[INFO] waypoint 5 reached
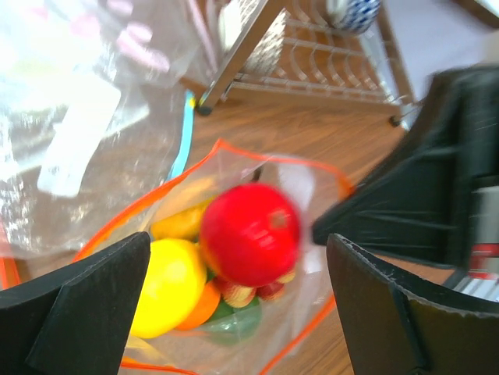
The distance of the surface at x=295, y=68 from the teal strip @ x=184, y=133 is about 8.2 in.
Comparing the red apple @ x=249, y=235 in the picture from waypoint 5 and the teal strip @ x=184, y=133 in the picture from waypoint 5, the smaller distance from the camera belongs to the red apple.
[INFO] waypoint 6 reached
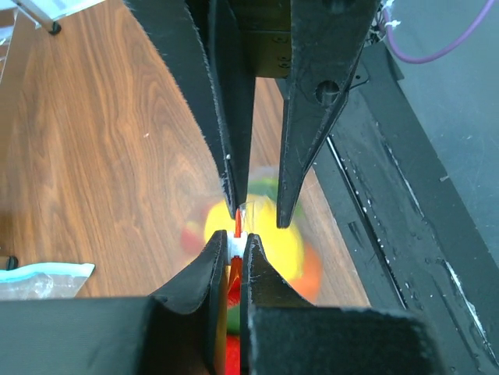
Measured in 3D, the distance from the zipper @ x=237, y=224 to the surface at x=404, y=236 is 11.5 in.
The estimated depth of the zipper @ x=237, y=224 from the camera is 5.7 in.
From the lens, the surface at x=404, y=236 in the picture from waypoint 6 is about 14.3 in away.
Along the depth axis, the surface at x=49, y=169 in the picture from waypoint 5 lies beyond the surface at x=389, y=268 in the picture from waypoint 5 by 7.2 in.
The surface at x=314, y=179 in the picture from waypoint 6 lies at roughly 15.7 in from the camera.
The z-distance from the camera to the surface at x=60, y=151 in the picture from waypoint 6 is 18.2 in.
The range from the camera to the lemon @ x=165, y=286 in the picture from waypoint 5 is 8.5 in.
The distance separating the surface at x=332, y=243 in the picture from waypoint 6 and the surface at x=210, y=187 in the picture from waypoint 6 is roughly 7.0 in.
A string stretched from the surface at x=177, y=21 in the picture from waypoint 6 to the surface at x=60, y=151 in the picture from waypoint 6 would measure 18.2 in.
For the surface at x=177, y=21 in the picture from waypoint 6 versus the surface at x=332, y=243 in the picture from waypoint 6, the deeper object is the surface at x=332, y=243 in the picture from waypoint 6.
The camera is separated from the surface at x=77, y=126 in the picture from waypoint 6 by 18.5 in.
